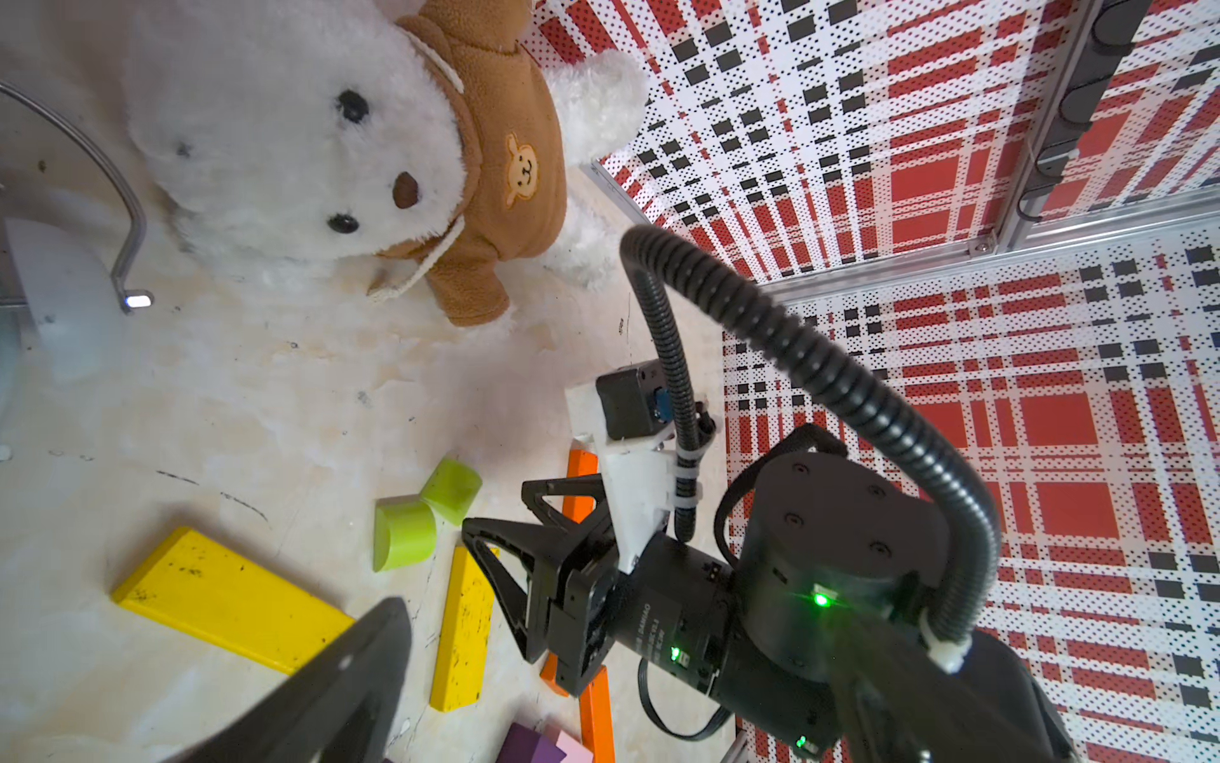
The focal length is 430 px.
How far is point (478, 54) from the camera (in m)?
0.227
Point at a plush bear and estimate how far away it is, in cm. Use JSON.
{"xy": [332, 133], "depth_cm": 17.0}
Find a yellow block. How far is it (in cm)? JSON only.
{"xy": [205, 592], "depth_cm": 17.6}
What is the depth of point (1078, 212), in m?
0.598
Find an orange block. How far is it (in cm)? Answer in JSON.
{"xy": [599, 740], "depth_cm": 38.2}
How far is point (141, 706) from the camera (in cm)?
16.9
